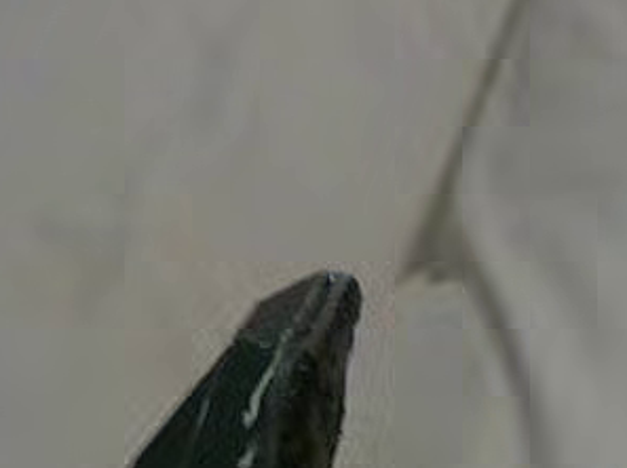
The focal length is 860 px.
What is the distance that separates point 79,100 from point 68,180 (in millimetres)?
68

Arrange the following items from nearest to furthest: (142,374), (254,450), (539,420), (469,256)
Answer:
1. (254,450)
2. (539,420)
3. (469,256)
4. (142,374)

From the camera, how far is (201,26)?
60.0 cm

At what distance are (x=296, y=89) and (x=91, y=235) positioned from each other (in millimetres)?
157

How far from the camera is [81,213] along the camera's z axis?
19.76 inches

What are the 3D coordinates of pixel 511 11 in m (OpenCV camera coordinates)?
(0.139, -0.156, 0.584)

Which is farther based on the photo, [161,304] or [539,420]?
[161,304]

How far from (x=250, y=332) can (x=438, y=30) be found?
513 mm

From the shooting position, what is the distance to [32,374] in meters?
0.44

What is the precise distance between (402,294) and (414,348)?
0.125 ft

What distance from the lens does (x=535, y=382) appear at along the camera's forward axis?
0.932 feet

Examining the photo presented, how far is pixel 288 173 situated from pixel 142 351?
0.13m

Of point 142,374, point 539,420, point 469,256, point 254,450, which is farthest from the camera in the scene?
point 142,374

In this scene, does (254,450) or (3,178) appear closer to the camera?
(254,450)

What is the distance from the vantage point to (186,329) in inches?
17.81

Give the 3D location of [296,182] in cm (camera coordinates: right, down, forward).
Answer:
(-0.9, -3.1, 50.5)

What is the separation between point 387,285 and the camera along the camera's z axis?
459mm

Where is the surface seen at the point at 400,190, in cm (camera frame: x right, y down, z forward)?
(5.1, -2.5, 49.6)

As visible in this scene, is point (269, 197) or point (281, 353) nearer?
point (281, 353)

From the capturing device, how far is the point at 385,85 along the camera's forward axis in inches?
21.67

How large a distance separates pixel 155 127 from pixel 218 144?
4.4 cm

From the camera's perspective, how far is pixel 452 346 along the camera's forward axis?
0.32 meters

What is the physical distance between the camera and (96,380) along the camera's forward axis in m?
0.44
